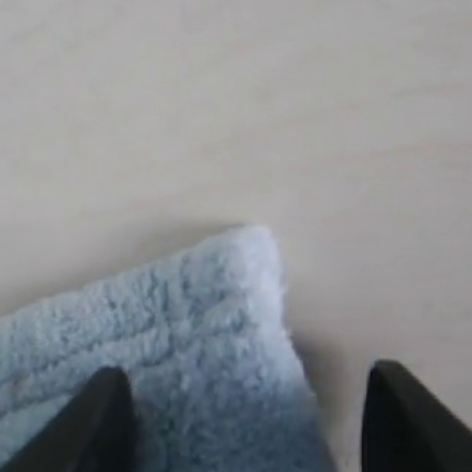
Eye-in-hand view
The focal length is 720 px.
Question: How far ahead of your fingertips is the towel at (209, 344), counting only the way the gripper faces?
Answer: 0.3 inches

